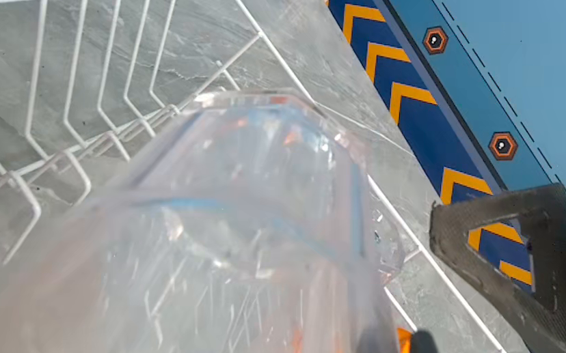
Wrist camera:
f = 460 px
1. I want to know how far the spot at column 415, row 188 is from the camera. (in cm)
65.3 centimetres.
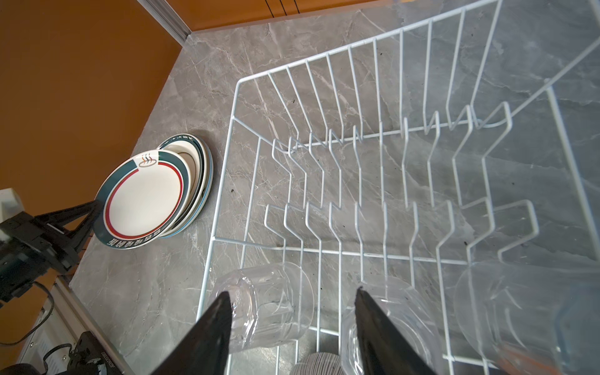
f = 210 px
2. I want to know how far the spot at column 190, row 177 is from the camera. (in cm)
39.8 centimetres.
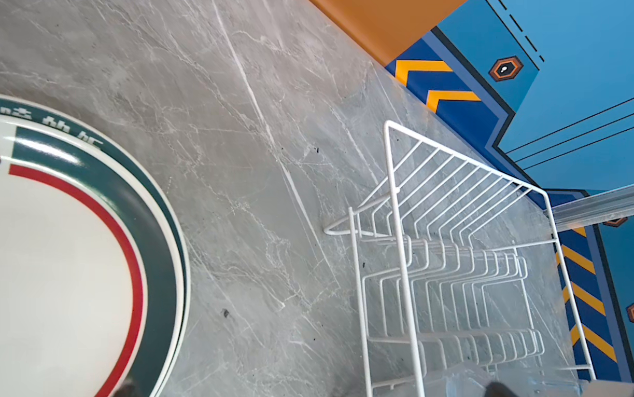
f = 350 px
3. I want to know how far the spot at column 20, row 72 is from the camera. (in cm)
23.1 centimetres.
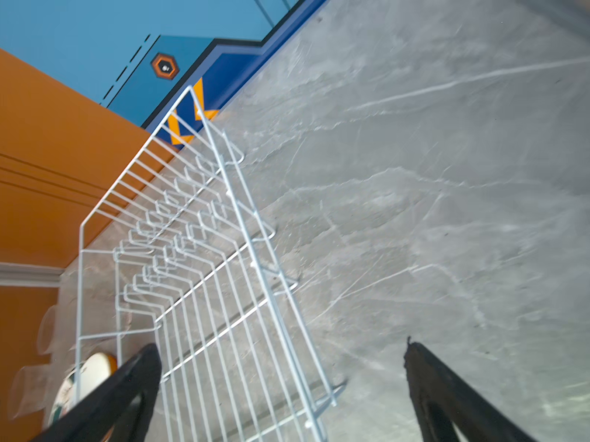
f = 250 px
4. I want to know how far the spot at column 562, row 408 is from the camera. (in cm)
19.0 centimetres.
